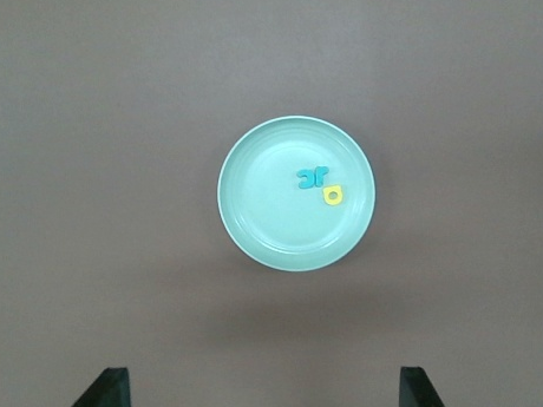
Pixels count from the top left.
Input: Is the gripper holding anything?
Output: No, the gripper's fingers are apart and not holding anything.
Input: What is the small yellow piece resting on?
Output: A light teal plate
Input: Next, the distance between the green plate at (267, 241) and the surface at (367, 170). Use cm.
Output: That's roughly 15.9 cm.
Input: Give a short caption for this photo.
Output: Small colorful pieces on a round dish
